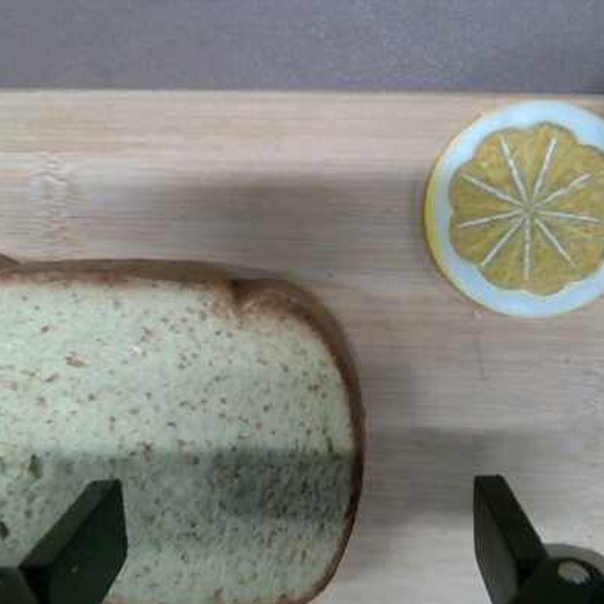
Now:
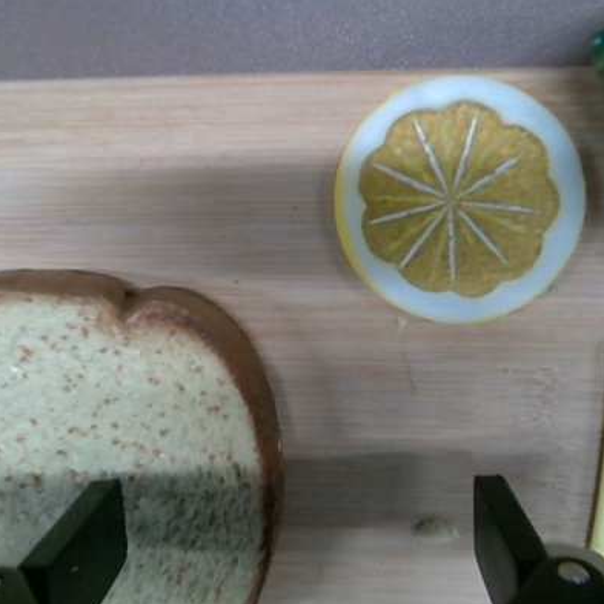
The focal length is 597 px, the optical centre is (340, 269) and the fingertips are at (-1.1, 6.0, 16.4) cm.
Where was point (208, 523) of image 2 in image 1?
[300, 490]
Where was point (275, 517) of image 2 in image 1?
[360, 487]
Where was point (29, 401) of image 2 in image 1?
[146, 377]
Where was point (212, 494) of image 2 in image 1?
[306, 464]
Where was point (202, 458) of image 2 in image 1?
[299, 432]
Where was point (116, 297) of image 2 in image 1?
[229, 285]
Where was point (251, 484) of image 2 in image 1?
[342, 456]
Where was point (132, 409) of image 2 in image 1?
[240, 386]
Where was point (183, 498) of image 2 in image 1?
[279, 468]
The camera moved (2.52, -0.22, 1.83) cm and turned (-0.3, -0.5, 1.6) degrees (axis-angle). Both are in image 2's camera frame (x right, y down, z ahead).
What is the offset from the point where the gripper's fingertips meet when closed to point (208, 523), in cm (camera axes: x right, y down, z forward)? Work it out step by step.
In image 1: (300, 490)
Lens distortion: small
Without the rotation = (300, 490) rotated by (0.3, 0.5, -1.6) degrees = (311, 487)
Shift in x = 311 − 208 = 103 px
Pixels from centre = 311 − 340 = -29 px
Depth = (focal length × move right − pixels from centre × move ahead) ÷ shift = (597 × 2.52 − (-29) × 1.83) ÷ 103 = (1504.44 − (-53.07)) ÷ 103 = 1557.51 ÷ 103 = 15.1 cm
Right of the camera = (x − centre x) × depth ÷ focal length = (208 − 340) × 15.1 ÷ 597 = -3.3 cm
Down from the camera = (y − centre y) × depth ÷ focal length = (523 − 269) × 15.1 ÷ 597 = 6.4 cm
Offset = (right, down, depth) − fingertips = (-3.3, 6.4, 15.1) − (-1.1, 6.0, 16.4) = (-2.2, 0.4, -1.3) cm
Between the fingers? maybe
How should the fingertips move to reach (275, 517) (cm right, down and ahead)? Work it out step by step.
In image 1: (360, 487)
Lens distortion: small
Without the rotation = (360, 487) rotated by (0.3, 0.5, -1.6) degrees = (371, 483)
Shift in x = 371 − 275 = 96 px
Pixels from centre = 371 − 340 = 31 px
Depth = (focal length × move right − pixels from centre × move ahead) ÷ shift = (597 × 2.52 − 31 × 1.83) ÷ 96 = (1504.44 − 56.73) ÷ 96 = 1447.71 ÷ 96 = 15.1 cm
Right of the camera = (x − centre x) × depth ÷ focal length = (275 − 340) × 15.1 ÷ 597 = -1.6 cm
Down from the camera = (y − centre y) × depth ÷ focal length = (517 − 269) × 15.1 ÷ 597 = 6.3 cm
Offset = (right, down, depth) − fingertips = (-1.6, 6.3, 15.1) − (-1.1, 6.0, 16.4) = (-0.5, 0.3, -1.3) cm
Between the fingers? yes
